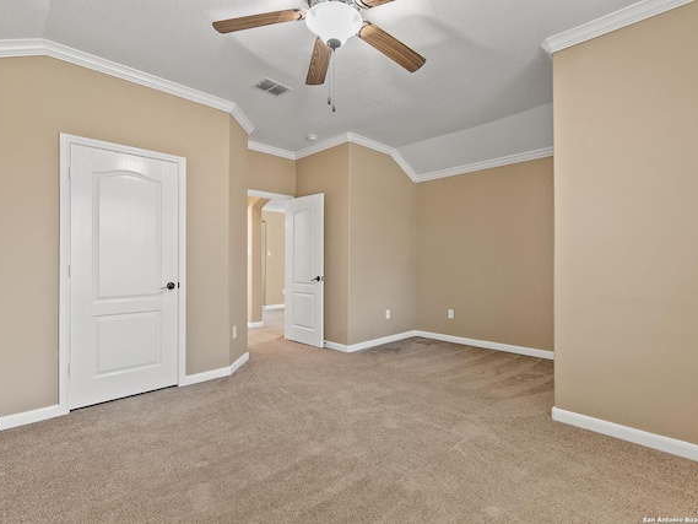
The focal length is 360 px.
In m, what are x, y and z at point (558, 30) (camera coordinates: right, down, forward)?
(1.50, -1.65, 2.54)

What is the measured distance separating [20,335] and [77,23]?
2231mm

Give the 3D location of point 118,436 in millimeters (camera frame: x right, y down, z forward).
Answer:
(-1553, 1176, 2474)

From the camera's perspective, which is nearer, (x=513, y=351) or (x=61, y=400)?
(x=61, y=400)

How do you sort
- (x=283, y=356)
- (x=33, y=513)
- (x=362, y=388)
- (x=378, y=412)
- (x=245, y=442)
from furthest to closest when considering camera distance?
(x=283, y=356)
(x=362, y=388)
(x=378, y=412)
(x=245, y=442)
(x=33, y=513)

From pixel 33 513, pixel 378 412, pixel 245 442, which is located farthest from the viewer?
pixel 378 412

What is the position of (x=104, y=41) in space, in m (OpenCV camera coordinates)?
(-1.81, -1.64, 2.73)

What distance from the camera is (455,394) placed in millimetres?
3205

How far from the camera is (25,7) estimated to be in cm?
232

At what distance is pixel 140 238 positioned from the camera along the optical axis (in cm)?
323

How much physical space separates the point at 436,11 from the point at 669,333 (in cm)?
253

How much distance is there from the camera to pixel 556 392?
2.65 meters

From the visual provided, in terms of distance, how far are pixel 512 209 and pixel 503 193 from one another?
25cm

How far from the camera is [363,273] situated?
16.0ft

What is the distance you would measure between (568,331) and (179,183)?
3525mm

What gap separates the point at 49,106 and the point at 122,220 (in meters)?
0.95

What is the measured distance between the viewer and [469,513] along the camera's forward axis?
5.53 ft

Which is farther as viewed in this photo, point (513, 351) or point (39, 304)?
point (513, 351)

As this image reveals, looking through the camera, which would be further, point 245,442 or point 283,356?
point 283,356

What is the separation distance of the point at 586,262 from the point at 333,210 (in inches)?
123

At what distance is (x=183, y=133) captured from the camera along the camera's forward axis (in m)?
3.49

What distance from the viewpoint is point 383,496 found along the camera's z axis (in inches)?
71.7

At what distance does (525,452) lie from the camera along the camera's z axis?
2213 mm
